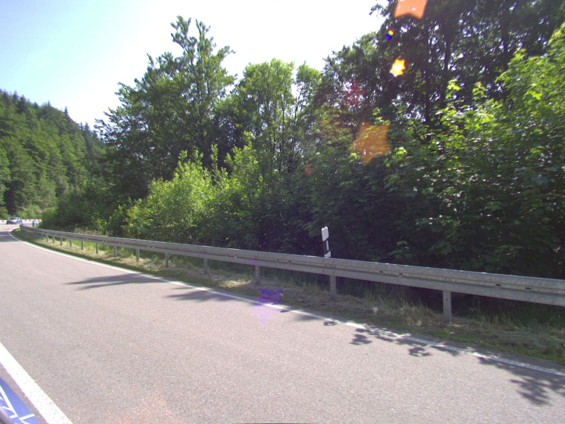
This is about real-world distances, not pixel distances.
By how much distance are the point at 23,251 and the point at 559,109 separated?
20910 millimetres

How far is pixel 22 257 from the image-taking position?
14263 mm

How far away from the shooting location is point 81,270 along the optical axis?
10505 millimetres

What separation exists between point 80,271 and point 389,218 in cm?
871

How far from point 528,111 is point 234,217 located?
9.96 metres

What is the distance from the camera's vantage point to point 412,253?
22.0 ft

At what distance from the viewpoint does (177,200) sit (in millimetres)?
15248

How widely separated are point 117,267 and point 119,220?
16138 mm

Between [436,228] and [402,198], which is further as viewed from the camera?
[402,198]

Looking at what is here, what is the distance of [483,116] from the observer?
22.0 ft

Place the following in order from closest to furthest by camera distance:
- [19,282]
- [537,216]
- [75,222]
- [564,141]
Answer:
[537,216]
[564,141]
[19,282]
[75,222]

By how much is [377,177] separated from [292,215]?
12.6 feet

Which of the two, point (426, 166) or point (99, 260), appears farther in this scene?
point (99, 260)

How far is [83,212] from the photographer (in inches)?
1175

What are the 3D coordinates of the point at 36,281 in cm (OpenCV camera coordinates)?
(-591, 163, 840)

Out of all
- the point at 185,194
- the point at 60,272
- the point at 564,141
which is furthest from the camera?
the point at 185,194

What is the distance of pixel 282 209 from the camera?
1330cm

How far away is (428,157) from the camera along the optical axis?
8165 millimetres

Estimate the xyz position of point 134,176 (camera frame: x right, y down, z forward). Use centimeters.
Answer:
(-1611, -380, 3803)

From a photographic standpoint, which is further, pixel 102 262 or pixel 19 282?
pixel 102 262

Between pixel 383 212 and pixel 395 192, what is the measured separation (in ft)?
2.07

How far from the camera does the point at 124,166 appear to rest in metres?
47.8

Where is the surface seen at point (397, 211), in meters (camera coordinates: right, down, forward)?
(2.58, -0.02, 7.97)
